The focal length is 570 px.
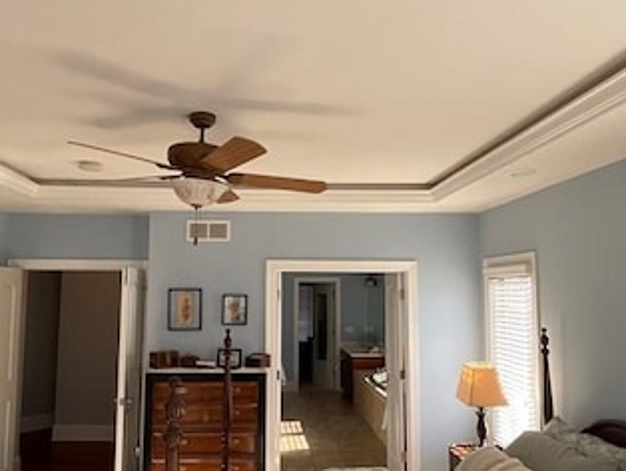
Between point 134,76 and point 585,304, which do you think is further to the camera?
point 585,304

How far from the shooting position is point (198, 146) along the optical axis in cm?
251

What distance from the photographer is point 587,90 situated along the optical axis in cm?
255

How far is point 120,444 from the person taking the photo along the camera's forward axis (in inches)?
177

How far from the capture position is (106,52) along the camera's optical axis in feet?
6.89

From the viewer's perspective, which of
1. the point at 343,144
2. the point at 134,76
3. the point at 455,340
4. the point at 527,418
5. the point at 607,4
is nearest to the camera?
the point at 607,4

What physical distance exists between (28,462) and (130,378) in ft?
6.88

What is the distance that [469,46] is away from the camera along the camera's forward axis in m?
2.11

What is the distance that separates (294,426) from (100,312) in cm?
299

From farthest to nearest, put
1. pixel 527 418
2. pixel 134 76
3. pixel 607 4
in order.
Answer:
pixel 527 418 → pixel 134 76 → pixel 607 4

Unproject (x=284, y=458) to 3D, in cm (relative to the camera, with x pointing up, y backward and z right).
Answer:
(-246, -624, -34)

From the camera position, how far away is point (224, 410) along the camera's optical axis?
414 centimetres

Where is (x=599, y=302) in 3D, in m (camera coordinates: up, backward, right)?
(-0.40, -3.45, 1.67)

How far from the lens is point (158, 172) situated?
12.8ft

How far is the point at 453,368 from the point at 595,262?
6.39 ft

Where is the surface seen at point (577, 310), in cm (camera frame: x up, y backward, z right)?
(-47, -367, 165)

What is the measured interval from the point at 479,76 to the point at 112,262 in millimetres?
3882

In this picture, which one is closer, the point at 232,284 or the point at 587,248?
the point at 587,248

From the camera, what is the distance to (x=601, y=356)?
3421 mm

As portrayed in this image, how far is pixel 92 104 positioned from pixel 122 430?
9.63 feet

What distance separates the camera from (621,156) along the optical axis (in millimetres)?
3217

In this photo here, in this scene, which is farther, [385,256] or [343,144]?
[385,256]

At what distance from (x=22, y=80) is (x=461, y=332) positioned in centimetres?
407
